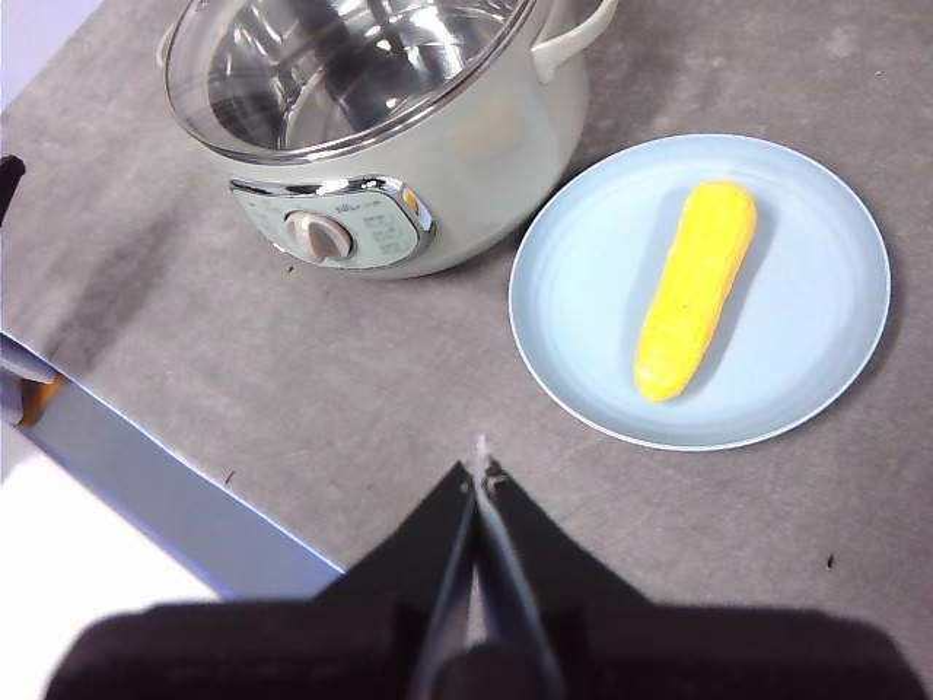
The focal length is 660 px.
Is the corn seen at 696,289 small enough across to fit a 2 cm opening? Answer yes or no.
No.

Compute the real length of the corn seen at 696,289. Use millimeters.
129 mm.

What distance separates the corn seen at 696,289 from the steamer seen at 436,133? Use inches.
6.2 in.

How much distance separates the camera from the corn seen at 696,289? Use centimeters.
34.5 cm.

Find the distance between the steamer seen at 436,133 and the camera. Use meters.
0.333 m.

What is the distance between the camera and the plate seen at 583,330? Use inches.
15.4 in.

